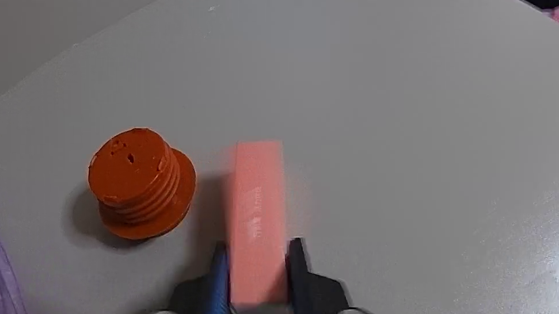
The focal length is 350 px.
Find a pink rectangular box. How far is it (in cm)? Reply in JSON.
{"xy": [257, 203], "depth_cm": 12.1}
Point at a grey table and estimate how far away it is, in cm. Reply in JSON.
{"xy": [430, 122], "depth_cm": 15.6}
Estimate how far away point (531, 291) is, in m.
0.100
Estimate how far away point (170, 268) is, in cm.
13.2
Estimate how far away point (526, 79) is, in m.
0.164
